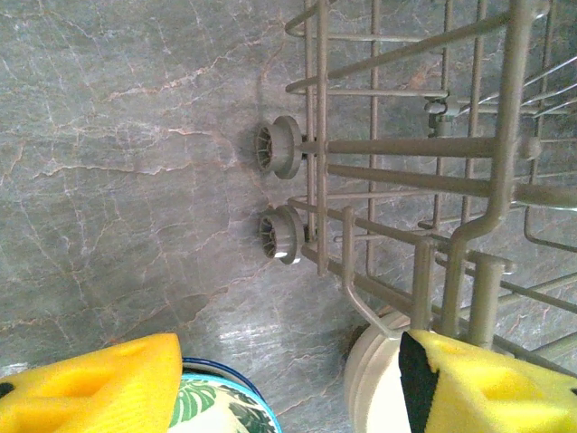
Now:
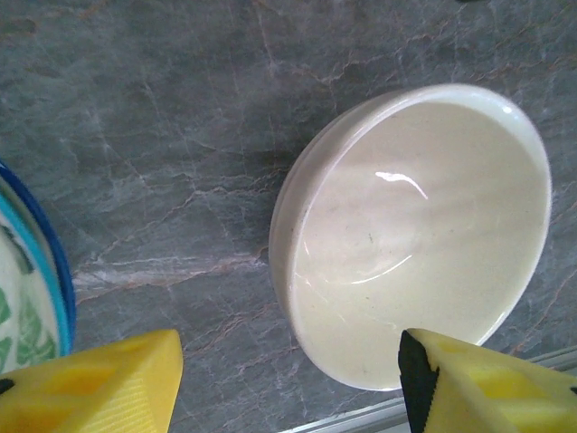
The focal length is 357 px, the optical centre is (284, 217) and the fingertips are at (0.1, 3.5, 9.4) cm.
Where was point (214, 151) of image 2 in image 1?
[305, 335]
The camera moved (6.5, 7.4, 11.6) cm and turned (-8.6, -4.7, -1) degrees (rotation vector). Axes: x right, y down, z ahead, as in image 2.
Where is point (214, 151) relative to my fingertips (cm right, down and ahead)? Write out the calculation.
Same point in image 1: (305, 335)
Lens distortion: small
Without the rotation = (305, 335) rotated by (8.6, 4.7, 1) degrees = (332, 279)
Disparity in y = 279 - 151 = 128 px
Pixels from centre = 279 - 217 = 62 px
Depth = (focal length * move down - pixels from centre * move ahead) / disparity = (357 * 7.4 - 62 * 11.6) / 128 = (2641.8 - 719.2) / 128 = 1922.6 / 128 = 15.0 cm
Right of the camera = (x - centre x) * depth / focal length = (214 - 284) * 15.0 / 357 = -2.9 cm
Down from the camera = (y - centre y) * depth / focal length = (151 - 217) * 15.0 / 357 = -2.8 cm
Offset = (right, down, depth) - fingertips = (-2.9, -2.8, 15.0) - (0.1, 3.5, 9.4) = (-3.0, -6.3, 5.6) cm
Between the fingers? no
